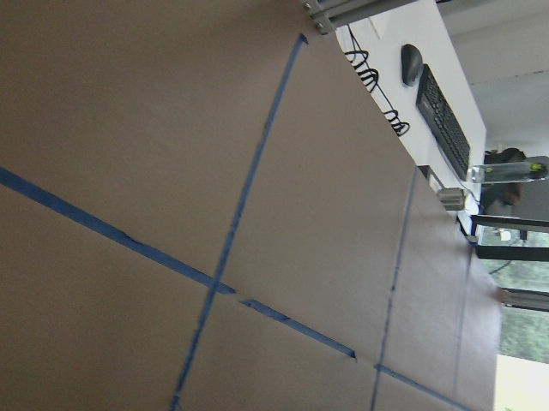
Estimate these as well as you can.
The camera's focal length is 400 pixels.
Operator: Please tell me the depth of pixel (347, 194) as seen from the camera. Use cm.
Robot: 67.8 cm
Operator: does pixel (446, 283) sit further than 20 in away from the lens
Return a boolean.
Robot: true
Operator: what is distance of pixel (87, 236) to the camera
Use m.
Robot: 0.324 m
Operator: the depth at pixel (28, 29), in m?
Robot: 0.286 m
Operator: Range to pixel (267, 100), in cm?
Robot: 50.3 cm
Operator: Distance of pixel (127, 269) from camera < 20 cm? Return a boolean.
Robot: false
